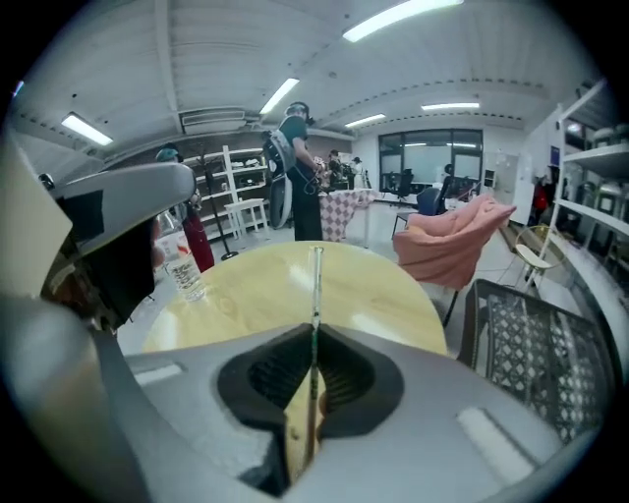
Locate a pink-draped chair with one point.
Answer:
[457, 241]

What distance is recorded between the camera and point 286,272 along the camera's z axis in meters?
0.375

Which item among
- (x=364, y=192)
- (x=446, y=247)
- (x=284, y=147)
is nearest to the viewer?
(x=446, y=247)

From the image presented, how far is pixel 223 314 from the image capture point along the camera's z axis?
25.6cm

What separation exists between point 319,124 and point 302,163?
11.968 feet

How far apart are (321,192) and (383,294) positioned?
1215 millimetres

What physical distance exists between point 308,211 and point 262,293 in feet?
3.423

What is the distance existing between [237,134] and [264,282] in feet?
12.948

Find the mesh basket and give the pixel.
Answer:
[531,345]

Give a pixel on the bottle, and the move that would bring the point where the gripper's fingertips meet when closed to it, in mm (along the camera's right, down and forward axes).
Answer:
[182,260], offset (-271, -25, 142)

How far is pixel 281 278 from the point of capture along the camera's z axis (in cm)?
35.4

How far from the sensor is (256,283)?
1.124ft

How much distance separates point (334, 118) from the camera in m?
3.129

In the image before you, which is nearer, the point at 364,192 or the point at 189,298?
the point at 189,298

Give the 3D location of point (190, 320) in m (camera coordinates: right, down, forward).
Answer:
(-0.259, 0.153, 0.235)

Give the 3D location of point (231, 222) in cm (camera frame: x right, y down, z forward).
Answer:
(-164.1, -49.4, 267.3)

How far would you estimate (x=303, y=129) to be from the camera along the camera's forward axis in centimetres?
100.3

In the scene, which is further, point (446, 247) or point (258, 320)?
point (446, 247)

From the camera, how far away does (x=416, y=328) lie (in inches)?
7.43

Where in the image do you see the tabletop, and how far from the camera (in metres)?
[364,286], 0.295 metres

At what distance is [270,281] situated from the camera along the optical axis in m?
0.347
